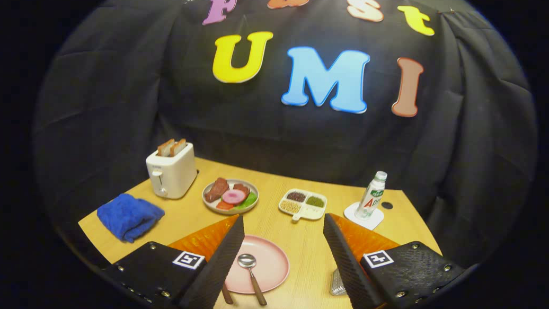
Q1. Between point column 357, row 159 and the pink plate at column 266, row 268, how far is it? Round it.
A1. Approximately 61 cm.

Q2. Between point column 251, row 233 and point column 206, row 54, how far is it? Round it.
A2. Approximately 89 cm.

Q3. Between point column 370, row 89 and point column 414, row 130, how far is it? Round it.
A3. Approximately 30 cm.

